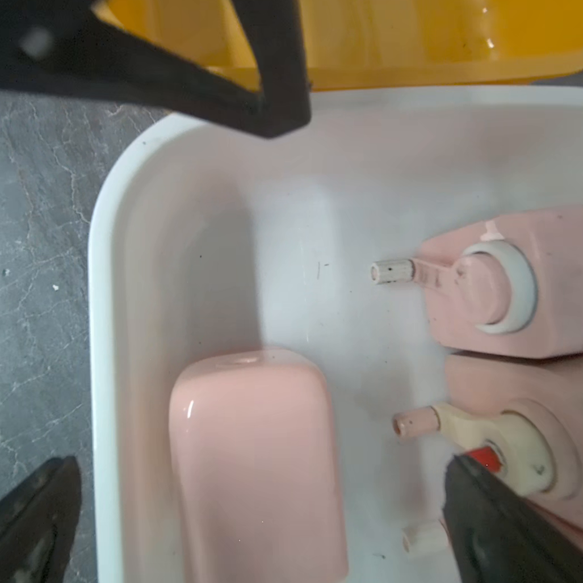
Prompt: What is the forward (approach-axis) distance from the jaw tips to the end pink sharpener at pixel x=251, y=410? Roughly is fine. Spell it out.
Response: Twenty-four millimetres

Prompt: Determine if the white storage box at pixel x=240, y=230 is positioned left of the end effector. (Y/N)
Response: Y

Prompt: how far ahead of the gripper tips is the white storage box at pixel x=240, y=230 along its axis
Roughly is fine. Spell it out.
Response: One hundred twenty-six millimetres

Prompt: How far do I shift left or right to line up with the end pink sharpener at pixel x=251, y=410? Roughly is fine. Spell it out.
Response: Four millimetres to the left

